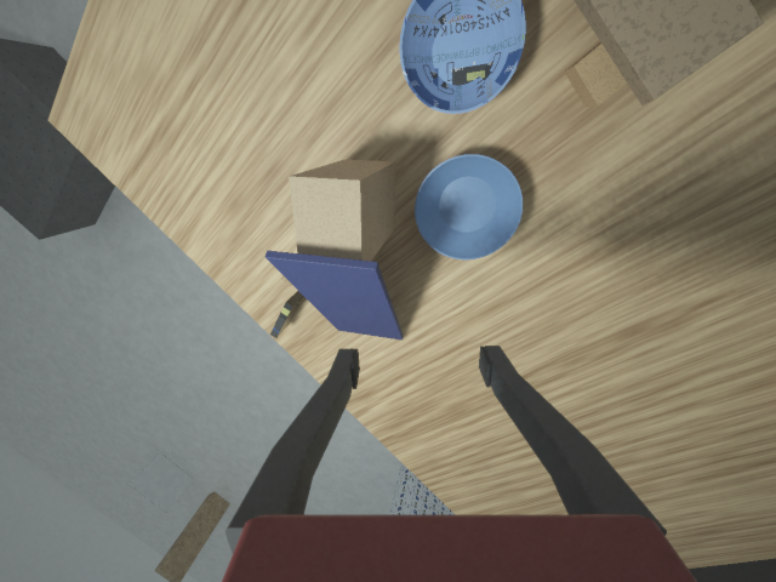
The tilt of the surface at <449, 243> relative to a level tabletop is 48°.
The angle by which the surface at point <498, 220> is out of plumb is 45°.
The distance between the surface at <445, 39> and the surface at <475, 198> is 129 mm.
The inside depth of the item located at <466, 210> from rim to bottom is 22 mm.
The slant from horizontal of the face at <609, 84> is 0°.
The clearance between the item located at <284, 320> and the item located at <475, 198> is 170 mm.
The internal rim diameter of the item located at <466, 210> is 91 mm.
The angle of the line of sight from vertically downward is 30°.
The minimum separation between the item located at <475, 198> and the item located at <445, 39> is 31 mm.
